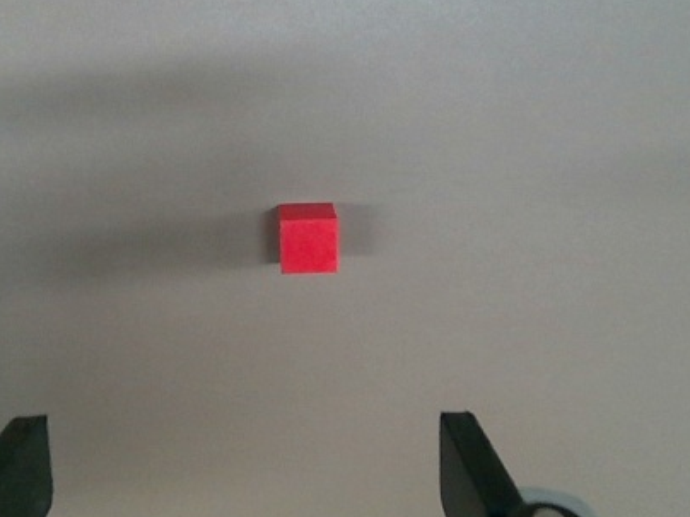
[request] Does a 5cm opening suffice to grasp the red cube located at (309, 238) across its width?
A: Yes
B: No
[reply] A
